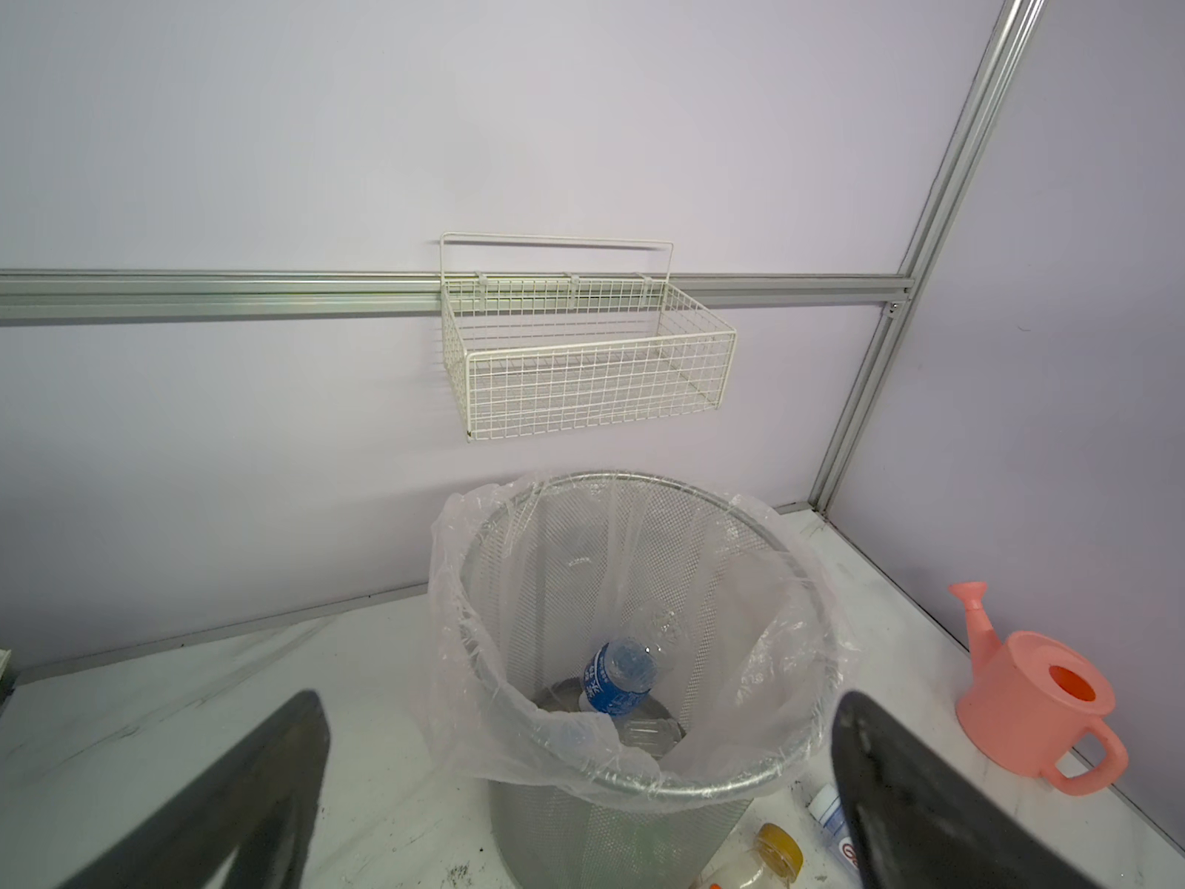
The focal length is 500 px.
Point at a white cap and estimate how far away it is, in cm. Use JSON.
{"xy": [822, 807], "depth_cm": 48.5}
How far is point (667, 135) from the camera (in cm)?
53.1
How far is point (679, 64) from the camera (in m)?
0.502
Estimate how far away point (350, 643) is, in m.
0.611
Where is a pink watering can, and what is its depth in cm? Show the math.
Location: (1039, 698)
Edge pixels: (982, 751), (1063, 644)
Size in pixels = √((1063 - 982)² + (751 - 644)²) = 134 px
Actual size ≈ 14.6 cm
Distance from the camera = focal length × actual size / size in pixels = 500 × 14.6 / 134 = 54.5 cm
